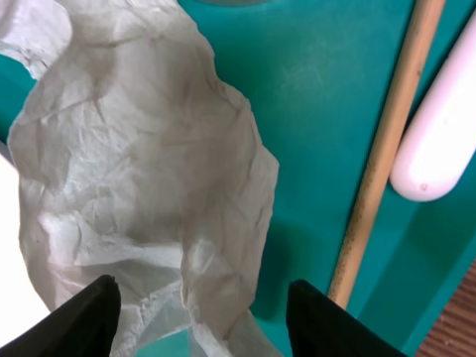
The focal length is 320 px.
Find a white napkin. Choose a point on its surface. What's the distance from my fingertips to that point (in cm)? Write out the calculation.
Where the fingertips would meet: pixel (201, 293), depth ≈ 9.5 cm
White napkin: pixel (147, 167), depth ≈ 9.5 cm
Ahead = object depth - fingertip depth = 9.5 - 9.5 = 0.0 cm
Right of the fingertips ≈ -1.6 cm
Down from the fingertips ≈ -3.7 cm
Straight-line distance = sqrt(ahead^2 + right^2 + down^2) = sqrt(0.0^2 + (-1.6)^2 + (-3.7)^2) = 4.0 cm
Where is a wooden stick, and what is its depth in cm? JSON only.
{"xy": [422, 26], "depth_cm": 9.7}
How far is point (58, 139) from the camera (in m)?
0.091
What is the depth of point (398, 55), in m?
0.105
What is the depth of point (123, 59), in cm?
9.0
